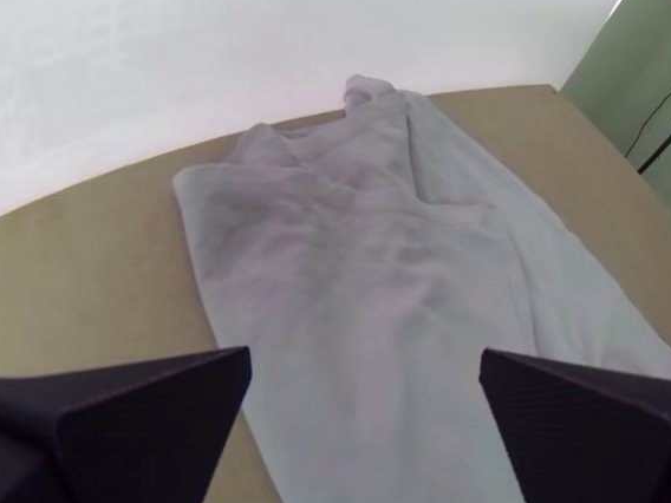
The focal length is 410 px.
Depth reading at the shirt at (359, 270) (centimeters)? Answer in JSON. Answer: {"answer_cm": 23.1}
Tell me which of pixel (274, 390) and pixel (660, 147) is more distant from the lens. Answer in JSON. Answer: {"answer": "pixel (660, 147)"}
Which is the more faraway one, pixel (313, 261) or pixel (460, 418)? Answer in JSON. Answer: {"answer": "pixel (313, 261)"}
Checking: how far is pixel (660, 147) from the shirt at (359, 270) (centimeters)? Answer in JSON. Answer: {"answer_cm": 142.3}
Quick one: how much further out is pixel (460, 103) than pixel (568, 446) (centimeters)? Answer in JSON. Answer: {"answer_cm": 31.7}
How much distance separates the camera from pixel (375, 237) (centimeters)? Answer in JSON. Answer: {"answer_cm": 24.8}
